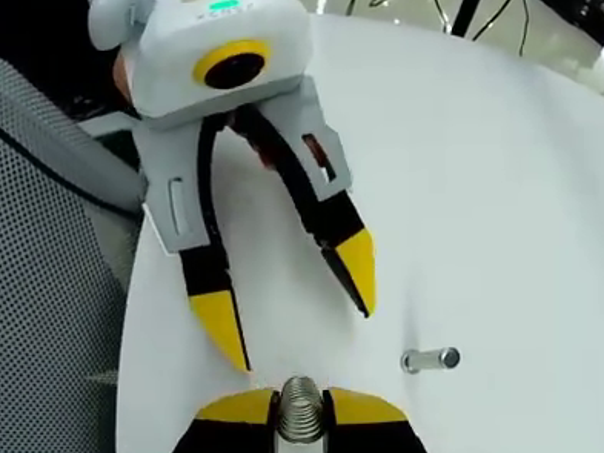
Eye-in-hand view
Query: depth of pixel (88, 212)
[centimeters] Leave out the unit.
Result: 19.6
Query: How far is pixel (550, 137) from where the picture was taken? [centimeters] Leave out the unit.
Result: 30.8
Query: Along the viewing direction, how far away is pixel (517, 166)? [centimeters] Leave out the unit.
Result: 28.0
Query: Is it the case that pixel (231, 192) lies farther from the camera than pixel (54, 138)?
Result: Yes.
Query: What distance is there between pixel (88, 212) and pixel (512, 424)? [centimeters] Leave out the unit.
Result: 35.2
